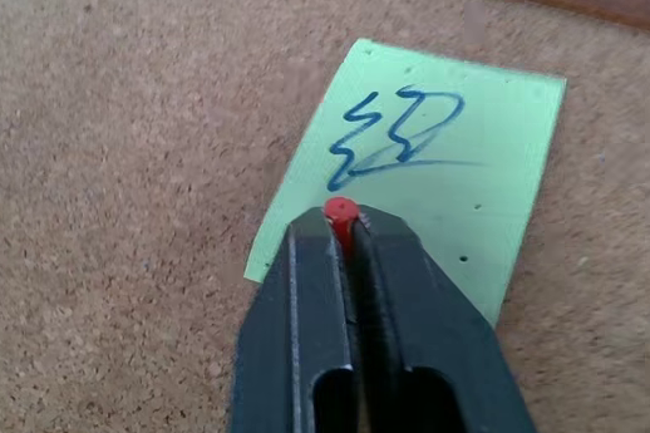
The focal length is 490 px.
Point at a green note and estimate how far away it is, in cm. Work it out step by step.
Position in the image: (434, 172)
Endpoints: (292, 157), (532, 205)
Apparent size = √((532 - 292)² + (205 - 157)²) = 245 px
Physical size ≈ 5.6 cm
Depth = focal length · physical size / apparent size = 490 · 5.6 / 245 = 11.2 cm
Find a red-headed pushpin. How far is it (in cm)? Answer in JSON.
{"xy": [339, 211], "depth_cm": 9.8}
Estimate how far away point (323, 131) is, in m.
0.13
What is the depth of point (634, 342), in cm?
8.7
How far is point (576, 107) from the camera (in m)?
0.12
